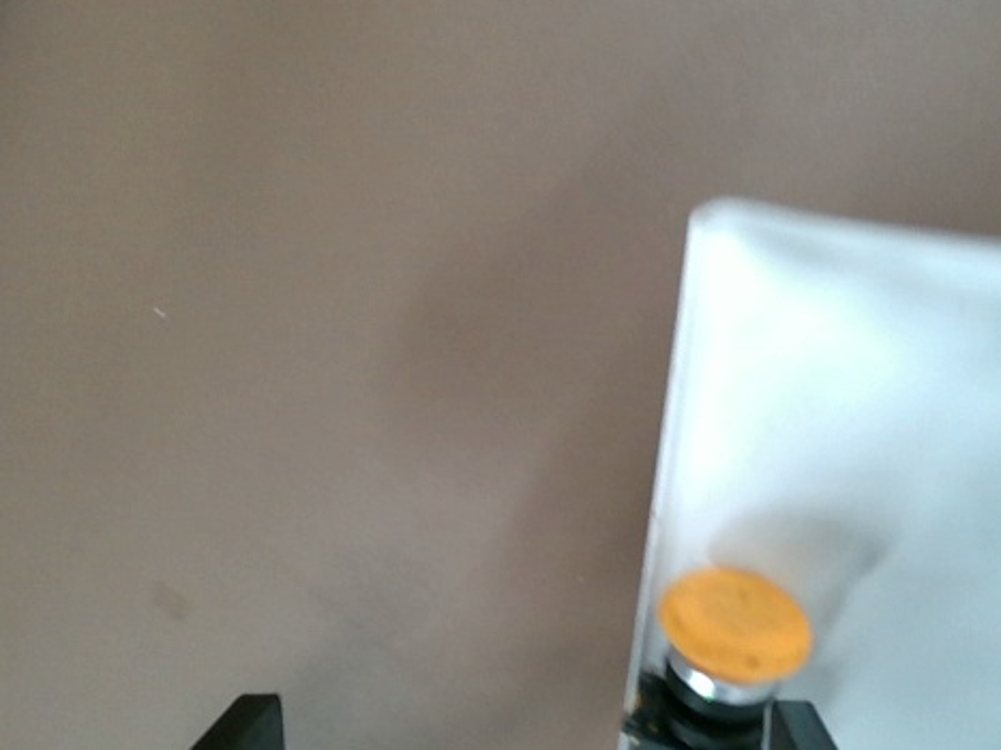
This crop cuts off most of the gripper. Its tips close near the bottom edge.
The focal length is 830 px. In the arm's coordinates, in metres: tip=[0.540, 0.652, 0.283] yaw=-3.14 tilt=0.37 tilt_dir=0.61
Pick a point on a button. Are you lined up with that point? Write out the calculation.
Button: at (723, 706)
Spot straight below the gripper: (732, 362)
Offset right in the picture ~ 0.033 m
Offset up in the picture ~ -0.011 m
Picture right, in the arm's axes = (cos(yaw), sin(yaw)) = (cos(-3.14), sin(-3.14)) = (-1.000, -0.002)
Picture up, in the arm's axes = (-sin(yaw), cos(yaw)) = (0.002, -1.000)
Move = offset right * picture right + offset up * picture up = 0.033 * (-1.000, -0.002) + (-0.011) * (0.002, -1.000) = (-0.033, 0.011) m
New position = tip + move = (0.540, 0.652) + (-0.033, 0.011) = (0.507, 0.663) m
Length of the move = sqrt((-0.033)**2 + 0.011**2) = 0.035 m
Lined up (within 0.02 m)? 0.035 >= 0.02, so no
